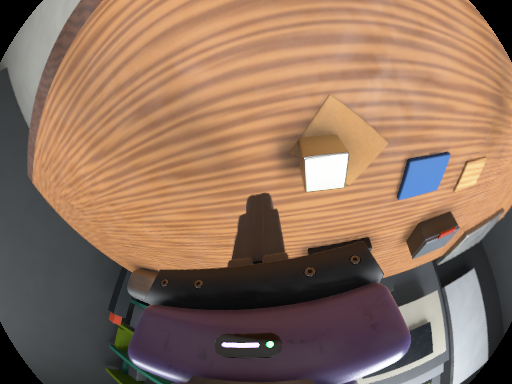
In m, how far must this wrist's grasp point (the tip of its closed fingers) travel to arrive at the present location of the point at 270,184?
0.079

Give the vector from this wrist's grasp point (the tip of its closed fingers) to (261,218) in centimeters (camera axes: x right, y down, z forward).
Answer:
(-0.1, 0.3, -4.1)

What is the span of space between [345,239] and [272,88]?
0.312 m

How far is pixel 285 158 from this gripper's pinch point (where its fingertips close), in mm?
75

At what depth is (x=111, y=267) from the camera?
205.6cm

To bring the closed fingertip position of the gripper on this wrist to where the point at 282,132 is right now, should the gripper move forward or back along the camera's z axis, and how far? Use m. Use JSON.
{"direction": "forward", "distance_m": 0.021}

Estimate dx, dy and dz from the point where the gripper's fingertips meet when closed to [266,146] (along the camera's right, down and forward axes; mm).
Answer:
(7, -64, 35)

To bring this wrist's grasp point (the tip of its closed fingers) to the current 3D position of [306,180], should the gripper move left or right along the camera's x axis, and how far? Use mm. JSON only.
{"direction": "right", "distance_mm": 44}

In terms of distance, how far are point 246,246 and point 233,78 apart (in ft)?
0.472

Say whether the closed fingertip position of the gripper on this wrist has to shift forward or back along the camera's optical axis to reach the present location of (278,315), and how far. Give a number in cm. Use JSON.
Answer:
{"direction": "back", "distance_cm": 11.1}

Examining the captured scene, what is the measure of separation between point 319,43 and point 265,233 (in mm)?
162

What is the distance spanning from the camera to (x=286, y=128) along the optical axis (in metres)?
0.170

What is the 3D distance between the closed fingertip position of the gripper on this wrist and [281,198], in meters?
0.096

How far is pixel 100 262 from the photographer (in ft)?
6.157

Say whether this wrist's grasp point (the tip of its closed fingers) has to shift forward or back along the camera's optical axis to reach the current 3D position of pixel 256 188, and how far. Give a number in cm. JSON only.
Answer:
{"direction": "forward", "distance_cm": 8.1}

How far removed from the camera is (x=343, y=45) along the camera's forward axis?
0.331 feet

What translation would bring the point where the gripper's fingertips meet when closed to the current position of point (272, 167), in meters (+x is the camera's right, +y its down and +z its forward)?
(0.015, -0.043, 0.054)

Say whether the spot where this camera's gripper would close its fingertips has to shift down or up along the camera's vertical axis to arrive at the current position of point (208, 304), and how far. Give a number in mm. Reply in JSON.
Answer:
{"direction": "down", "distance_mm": 26}

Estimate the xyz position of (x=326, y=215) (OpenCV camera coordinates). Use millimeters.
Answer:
(115, 38, 264)

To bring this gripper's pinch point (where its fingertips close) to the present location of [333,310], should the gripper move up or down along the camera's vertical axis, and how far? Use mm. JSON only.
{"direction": "down", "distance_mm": 21}
